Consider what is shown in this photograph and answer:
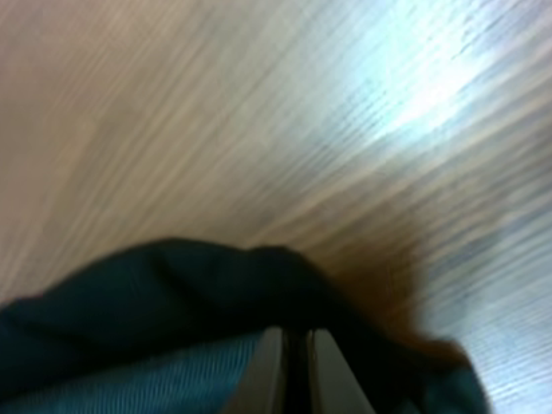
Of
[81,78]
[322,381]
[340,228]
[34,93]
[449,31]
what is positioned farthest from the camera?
[34,93]

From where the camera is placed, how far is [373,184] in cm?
22.5

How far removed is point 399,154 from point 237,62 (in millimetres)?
101

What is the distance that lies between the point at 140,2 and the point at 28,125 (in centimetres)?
13.6

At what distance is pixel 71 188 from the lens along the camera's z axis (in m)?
0.32

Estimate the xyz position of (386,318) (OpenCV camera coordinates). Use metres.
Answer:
(0.063, 0.063, 0.244)

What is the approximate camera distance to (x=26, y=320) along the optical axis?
0.37 m

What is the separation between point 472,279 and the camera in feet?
0.71

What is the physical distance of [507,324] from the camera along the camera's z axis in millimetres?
216

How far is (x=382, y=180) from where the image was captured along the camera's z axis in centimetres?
22.2

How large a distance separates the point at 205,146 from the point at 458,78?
0.476 ft

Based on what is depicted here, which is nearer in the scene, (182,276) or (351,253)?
(351,253)

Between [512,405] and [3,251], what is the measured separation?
0.39 meters

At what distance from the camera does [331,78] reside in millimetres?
218

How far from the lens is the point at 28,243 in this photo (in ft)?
1.18

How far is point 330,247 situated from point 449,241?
0.211 ft

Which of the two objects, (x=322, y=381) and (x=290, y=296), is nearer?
(x=322, y=381)

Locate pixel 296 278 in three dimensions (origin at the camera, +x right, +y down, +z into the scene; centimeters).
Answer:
(1.3, 4.1, 25.6)

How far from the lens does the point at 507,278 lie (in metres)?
0.21

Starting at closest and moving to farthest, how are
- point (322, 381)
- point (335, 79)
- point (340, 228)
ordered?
point (322, 381)
point (335, 79)
point (340, 228)

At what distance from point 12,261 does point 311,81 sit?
0.31 meters

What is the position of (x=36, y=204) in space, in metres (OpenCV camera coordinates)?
(-0.183, -0.002, 0.342)
